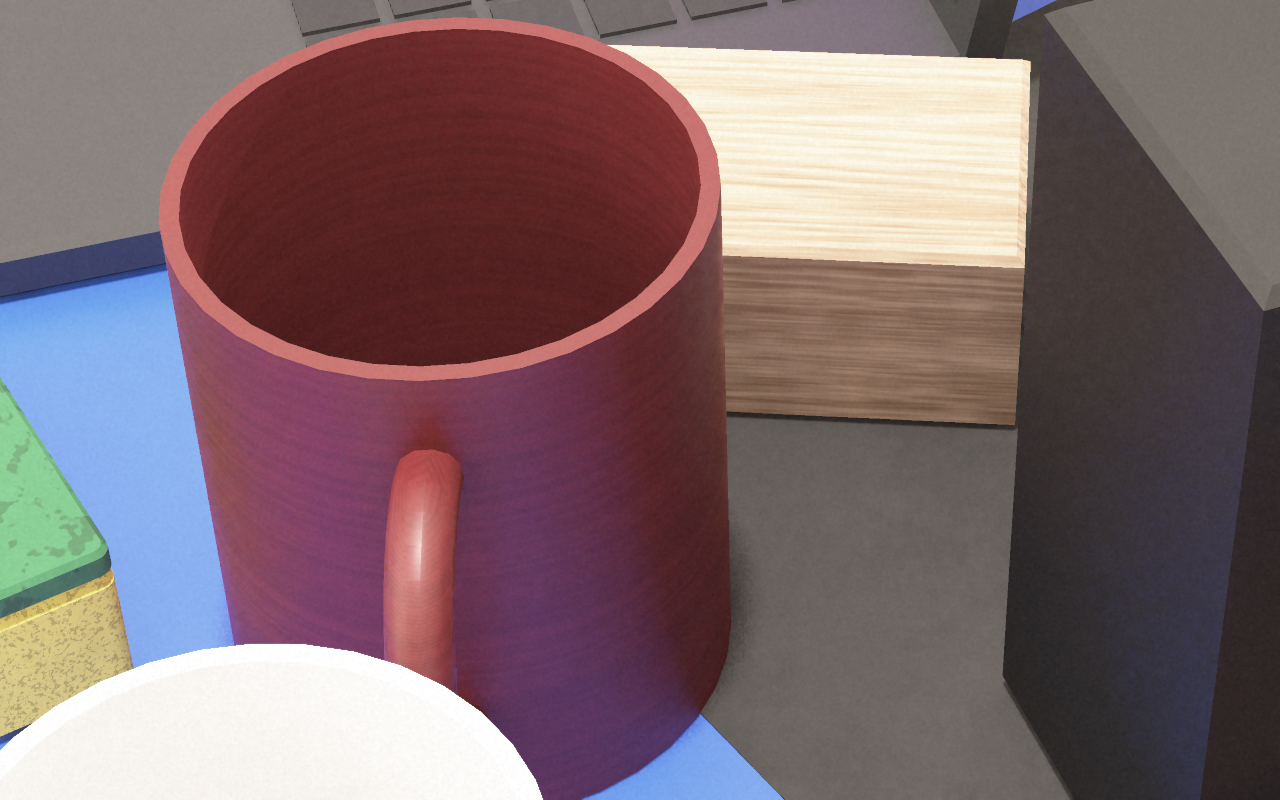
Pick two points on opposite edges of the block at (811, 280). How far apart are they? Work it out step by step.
True size ~ 6.8 cm
Opposite edges: (807, 415), (820, 52)
Size in pixels = sqrt((820 - 807)**2 + (415 - 52)**2) = 363 px
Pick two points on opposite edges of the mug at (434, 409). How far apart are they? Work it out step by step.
True size ~ 8.2 cm
Opposite edges: (193, 415), (725, 403)
Size in pixels = sqrt((725 - 193)**2 + (415 - 403)**2) = 532 px
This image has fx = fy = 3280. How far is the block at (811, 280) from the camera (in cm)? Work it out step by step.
Depth = focal length * true size / size in pixels = 3280 * 6.8 / 363 = 61.4 cm
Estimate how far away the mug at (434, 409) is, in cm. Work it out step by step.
Depth = focal length * true size / size in pixels = 3280 * 8.2 / 532 = 50.6 cm
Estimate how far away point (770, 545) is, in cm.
57.0
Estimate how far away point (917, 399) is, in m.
0.585
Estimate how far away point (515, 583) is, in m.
0.491
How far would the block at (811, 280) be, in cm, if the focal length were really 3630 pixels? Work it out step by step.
Depth = focal length * true size / size in pixels = 3630 * 6.8 / 363 = 68.0 cm
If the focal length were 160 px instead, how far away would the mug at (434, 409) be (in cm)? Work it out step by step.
Depth = focal length * true size / size in pixels = 160 * 8.2 / 532 = 2.5 cm
